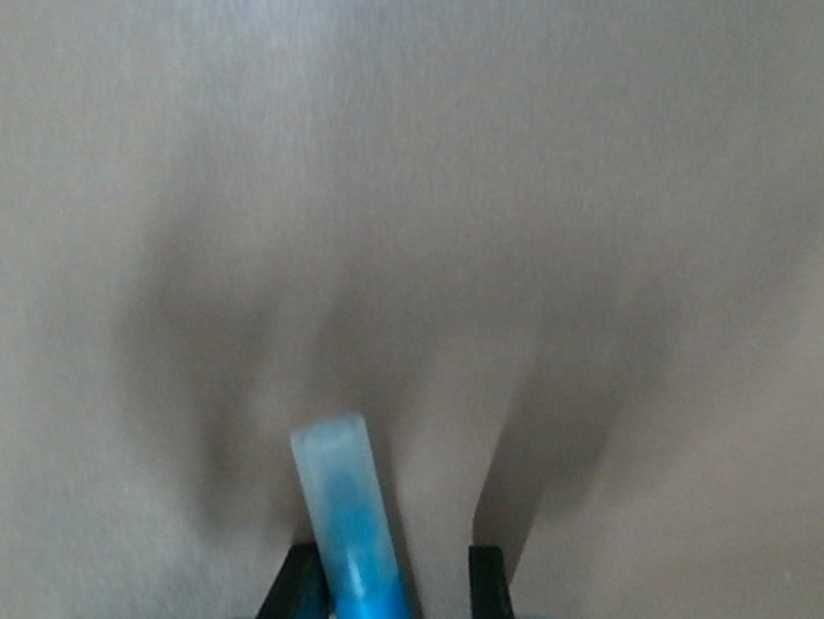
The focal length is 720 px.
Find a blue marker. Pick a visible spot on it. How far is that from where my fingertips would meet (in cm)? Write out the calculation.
Where the fingertips would meet: pixel (396, 584), depth ≈ 16.4 cm
Blue marker: pixel (331, 449), depth ≈ 14.4 cm
Ahead = object depth − fingertip depth = 14.4 − 16.4 = -2.0 cm
Right of the fingertips ≈ -1.2 cm
Down from the fingertips ≈ -3.4 cm
Total distance = √(ahead² + right² + down²) = √((-2.0)² + (-1.2)² + (-3.4)²) = 4.1 cm
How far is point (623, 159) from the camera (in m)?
0.14
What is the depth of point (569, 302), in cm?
15.0
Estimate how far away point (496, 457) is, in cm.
15.5
